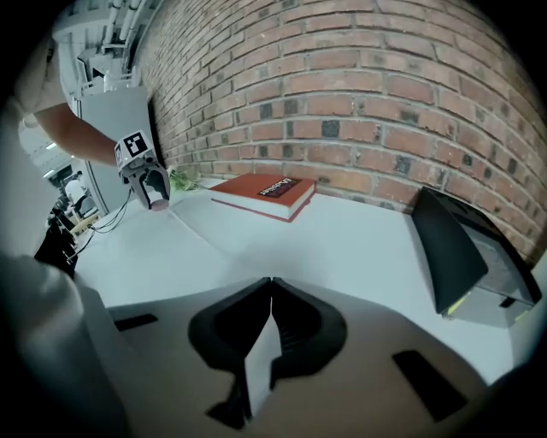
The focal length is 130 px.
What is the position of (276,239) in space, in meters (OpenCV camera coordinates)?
(0.003, 0.036, 0.207)

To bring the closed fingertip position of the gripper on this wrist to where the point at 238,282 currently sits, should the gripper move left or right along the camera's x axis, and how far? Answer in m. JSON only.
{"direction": "left", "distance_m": 0.038}

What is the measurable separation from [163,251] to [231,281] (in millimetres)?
152

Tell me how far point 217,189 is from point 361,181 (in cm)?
37.4

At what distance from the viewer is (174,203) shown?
1.191 feet

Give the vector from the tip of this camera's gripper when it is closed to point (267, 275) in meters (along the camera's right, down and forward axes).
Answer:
(-0.003, 0.019, 0.045)

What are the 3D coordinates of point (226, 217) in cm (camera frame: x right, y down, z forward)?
(-10.6, 0.2, 27.1)

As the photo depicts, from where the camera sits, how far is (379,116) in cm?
18.7

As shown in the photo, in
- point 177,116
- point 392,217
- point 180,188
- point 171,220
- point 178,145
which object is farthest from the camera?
point 178,145

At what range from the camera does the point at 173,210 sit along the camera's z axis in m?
0.318

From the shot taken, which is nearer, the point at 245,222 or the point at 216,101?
the point at 245,222

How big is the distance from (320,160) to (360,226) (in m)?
0.191

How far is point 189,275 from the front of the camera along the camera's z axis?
14.9 centimetres

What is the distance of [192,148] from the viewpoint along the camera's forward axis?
0.562 meters

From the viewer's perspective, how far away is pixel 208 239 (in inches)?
8.33

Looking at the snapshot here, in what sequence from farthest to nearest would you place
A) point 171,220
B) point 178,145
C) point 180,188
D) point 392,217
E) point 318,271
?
point 178,145
point 180,188
point 171,220
point 392,217
point 318,271

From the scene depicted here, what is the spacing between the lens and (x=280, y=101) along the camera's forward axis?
0.274 m

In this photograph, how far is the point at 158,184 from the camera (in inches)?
11.62

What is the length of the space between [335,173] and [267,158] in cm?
20.7

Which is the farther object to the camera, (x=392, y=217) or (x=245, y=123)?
(x=245, y=123)

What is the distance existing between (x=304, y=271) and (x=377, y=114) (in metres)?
0.341

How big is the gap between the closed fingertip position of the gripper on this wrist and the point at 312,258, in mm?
86

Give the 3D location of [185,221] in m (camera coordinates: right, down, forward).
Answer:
(-0.206, 0.012, 0.265)

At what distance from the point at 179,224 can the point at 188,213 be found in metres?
0.049

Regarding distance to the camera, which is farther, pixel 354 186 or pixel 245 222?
pixel 354 186

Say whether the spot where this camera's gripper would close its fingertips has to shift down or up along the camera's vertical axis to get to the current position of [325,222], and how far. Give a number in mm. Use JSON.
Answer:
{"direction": "up", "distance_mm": 41}

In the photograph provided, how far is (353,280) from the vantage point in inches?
5.30
